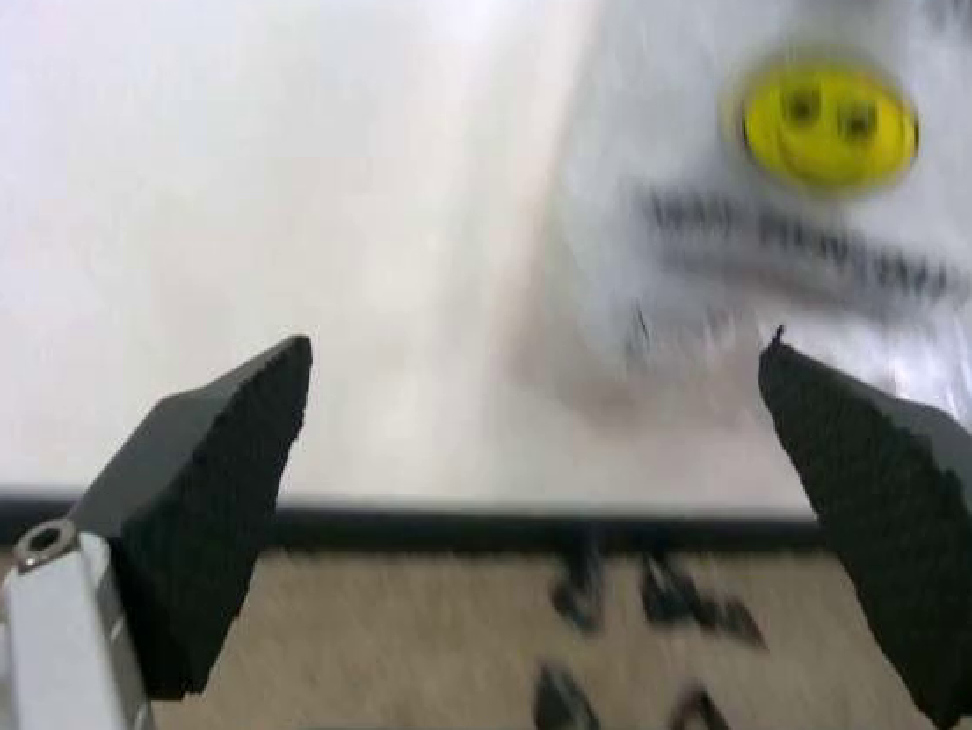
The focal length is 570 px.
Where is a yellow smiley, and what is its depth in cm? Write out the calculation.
Location: (823, 120)
Opposite edges: (740, 125), (916, 125)
Size in the image = 916 − 740 = 176 px
Actual size ≈ 10.5 cm
Distance = focal length × actual size ÷ size in the image = 570 × 10.5 ÷ 176 = 34.0 cm
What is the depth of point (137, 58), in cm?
31.4
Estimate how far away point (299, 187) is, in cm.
36.6
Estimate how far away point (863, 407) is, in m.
0.094
